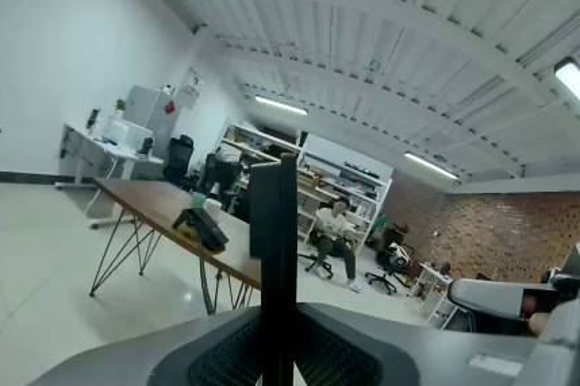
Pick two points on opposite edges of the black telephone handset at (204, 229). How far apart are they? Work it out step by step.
True size ≈ 19.1 cm
Edge pixels: (180, 214), (227, 243)
Apparent size = sqrt((227 - 180)^2 + (243 - 214)^2) = 55 px
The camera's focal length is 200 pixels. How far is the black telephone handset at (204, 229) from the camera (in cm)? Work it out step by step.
Distance = focal length * true size / apparent size = 200 * 19.1 / 55 = 69.5 cm
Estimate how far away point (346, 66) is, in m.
2.237
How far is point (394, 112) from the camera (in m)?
2.687
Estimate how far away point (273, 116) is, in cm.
426.8
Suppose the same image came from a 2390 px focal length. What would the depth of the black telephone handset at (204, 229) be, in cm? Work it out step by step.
Distance = focal length * true size / apparent size = 2390 * 19.1 / 55 = 830.0 cm
